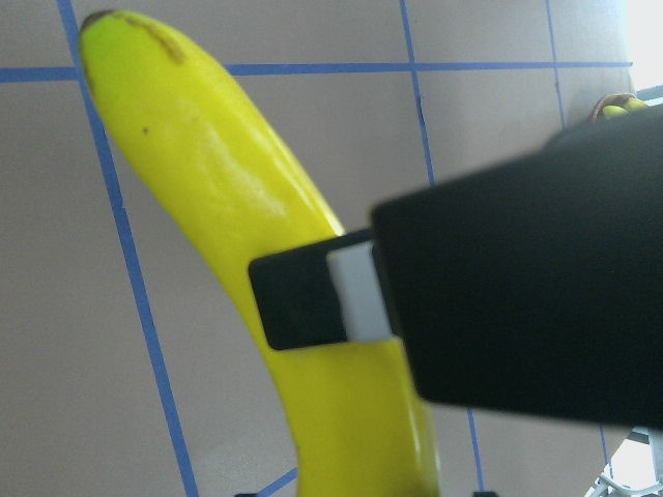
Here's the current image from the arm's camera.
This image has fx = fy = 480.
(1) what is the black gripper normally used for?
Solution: it's used for grabbing and holding things.
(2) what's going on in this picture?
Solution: a black gripper is up against a shiny yellow banana, above a pale surface marked with a grid of blue lines.
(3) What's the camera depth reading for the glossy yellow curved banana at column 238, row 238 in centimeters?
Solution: 11.4 cm
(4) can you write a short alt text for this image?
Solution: close-up of a yellow banana at a robot's black gripper over a blue-lined surface.
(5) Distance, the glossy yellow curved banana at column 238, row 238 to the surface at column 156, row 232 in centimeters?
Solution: 31.3 cm
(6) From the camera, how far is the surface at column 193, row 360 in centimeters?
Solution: 42.1 cm
